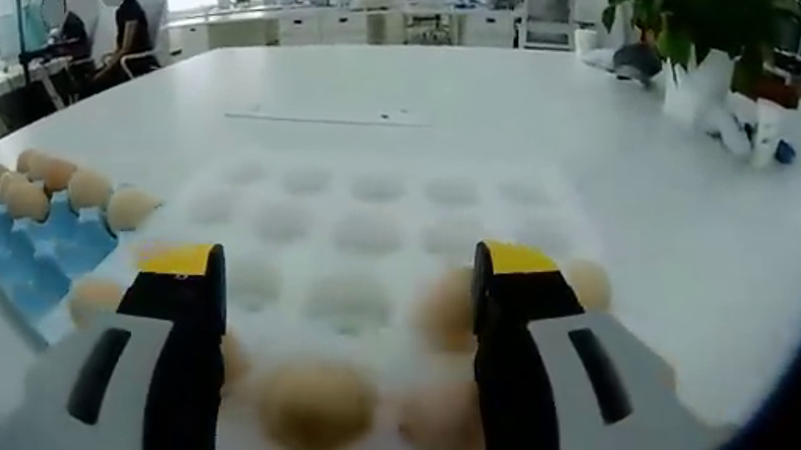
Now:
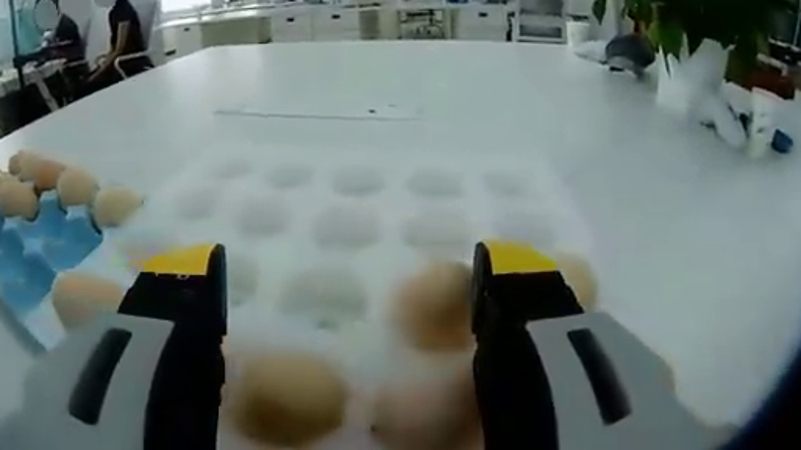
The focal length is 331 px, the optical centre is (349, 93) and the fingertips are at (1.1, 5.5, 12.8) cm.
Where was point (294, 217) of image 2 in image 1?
[313, 224]
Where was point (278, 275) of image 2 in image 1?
[300, 282]
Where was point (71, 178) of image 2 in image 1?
[82, 180]
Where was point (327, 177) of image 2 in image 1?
[344, 183]
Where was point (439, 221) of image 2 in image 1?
[456, 228]
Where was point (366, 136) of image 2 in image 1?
[378, 142]
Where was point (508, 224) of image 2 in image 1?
[525, 231]
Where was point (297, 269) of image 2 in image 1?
[318, 275]
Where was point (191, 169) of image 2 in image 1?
[204, 173]
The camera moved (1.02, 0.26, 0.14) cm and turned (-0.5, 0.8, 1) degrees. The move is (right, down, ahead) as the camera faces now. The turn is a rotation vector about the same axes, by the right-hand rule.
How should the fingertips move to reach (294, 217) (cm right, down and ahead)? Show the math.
In image 1: (313, 224)
Lens distortion: small
Without the rotation = (313, 224) rotated by (0.5, -0.8, -1) degrees = (311, 222)
Disparity in x = 311 − 294 = 17 px
Pixels from centre = 311 − 349 = -38 px
Depth = (focal length × move right − pixels from centre × move ahead) ÷ disparity = (331 × 1.02 − (-38) × 0.14) ÷ 17 = (337.62 − (-5.32)) ÷ 17 = 342.94 ÷ 17 = 20.2 cm
Right of the camera ≈ -3.6 cm
Down from the camera ≈ 8.1 cm
From the fingertips = (right, down, depth) − fingertips = (-3.6, 8.1, 20.2) − (1.1, 5.5, 12.8) = (-4.7, 2.6, 7.4) cm
Between the fingers? no
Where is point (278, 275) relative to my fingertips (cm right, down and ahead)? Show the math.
In image 1: (300, 282)
Lens distortion: too large to triangulate
Estimated depth ≈ 14.7 cm
Right of the camera ≈ -3.6 cm
Down from the camera ≈ 9.2 cm
From the fingertips = (right, down, depth) − fingertips = (-3.6, 9.2, 14.7) − (1.1, 5.5, 12.8) = (-4.7, 3.7, 1.9) cm
Between the fingers? no
